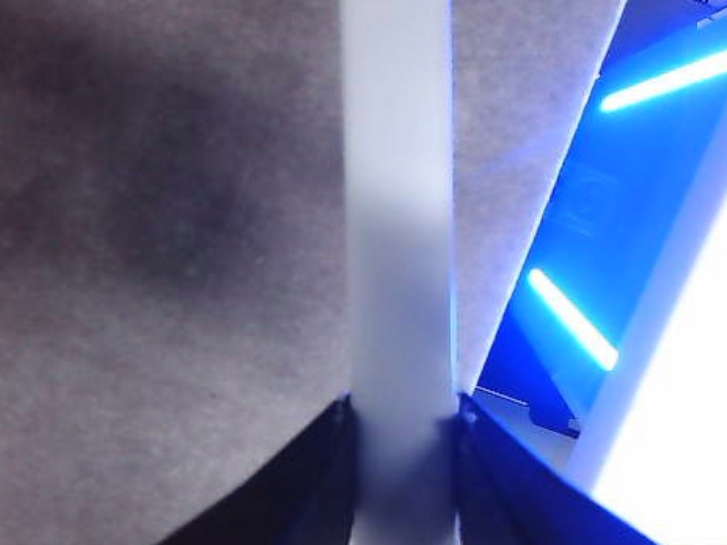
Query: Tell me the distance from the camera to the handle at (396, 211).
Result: 11.0 centimeters
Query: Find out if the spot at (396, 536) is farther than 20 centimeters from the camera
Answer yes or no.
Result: no
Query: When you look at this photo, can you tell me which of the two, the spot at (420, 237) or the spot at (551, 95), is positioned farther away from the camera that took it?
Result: the spot at (551, 95)
